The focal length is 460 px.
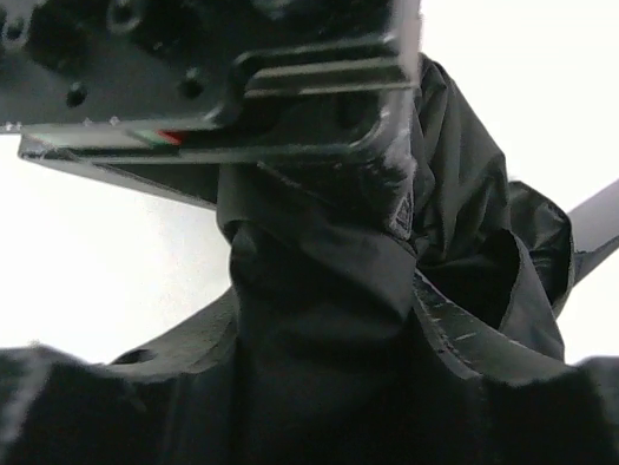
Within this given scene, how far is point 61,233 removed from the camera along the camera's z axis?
0.155m

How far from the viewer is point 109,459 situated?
3.3cm

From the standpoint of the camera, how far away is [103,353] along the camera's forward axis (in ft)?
0.529

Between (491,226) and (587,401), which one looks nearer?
(587,401)

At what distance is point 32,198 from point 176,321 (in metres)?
0.061

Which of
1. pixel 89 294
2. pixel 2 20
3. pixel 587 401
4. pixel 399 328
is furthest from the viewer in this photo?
pixel 89 294

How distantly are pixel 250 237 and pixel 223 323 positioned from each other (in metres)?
0.021

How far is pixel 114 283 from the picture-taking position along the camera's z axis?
6.32 inches

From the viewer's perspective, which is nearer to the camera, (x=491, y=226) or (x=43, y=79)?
(x=43, y=79)

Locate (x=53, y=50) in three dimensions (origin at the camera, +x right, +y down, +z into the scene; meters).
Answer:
(-0.033, -0.024, 0.061)

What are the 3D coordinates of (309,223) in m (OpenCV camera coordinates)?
(0.000, -0.002, 0.088)

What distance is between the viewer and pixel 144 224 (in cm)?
16.2

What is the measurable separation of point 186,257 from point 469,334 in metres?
0.110

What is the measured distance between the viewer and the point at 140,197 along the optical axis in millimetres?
161

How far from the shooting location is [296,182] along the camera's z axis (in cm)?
8.5

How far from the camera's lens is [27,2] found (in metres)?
0.060
